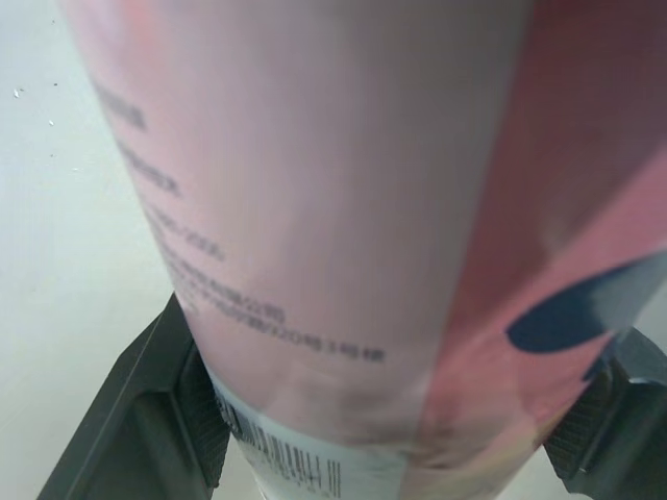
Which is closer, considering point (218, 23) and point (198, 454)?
point (218, 23)

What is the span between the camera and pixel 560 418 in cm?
6.4

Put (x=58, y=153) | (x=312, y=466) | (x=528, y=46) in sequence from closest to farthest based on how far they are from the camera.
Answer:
(x=528, y=46) → (x=312, y=466) → (x=58, y=153)

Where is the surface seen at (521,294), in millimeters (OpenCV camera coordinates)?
(20, 5, 45)

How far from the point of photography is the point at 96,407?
0.187 ft

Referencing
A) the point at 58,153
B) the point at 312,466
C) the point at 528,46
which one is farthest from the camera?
the point at 58,153

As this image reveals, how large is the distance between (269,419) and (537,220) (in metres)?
0.042

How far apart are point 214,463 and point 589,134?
7.2cm

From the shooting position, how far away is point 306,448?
2.19 inches

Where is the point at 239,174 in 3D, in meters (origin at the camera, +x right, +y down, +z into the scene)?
(-0.009, -0.007, 0.040)

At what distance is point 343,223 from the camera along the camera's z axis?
0.040 meters

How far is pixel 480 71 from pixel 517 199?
0.012 meters

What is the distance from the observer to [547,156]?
0.036 m

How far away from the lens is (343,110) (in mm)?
35

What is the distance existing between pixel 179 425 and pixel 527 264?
5.3 cm

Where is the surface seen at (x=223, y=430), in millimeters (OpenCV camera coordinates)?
(-19, 31, 70)

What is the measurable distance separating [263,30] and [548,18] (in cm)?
2.2

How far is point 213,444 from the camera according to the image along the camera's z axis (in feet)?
0.223

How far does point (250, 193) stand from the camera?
0.134ft

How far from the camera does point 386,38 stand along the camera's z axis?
32mm

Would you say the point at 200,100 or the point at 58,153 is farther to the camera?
the point at 58,153

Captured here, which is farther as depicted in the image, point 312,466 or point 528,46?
point 312,466
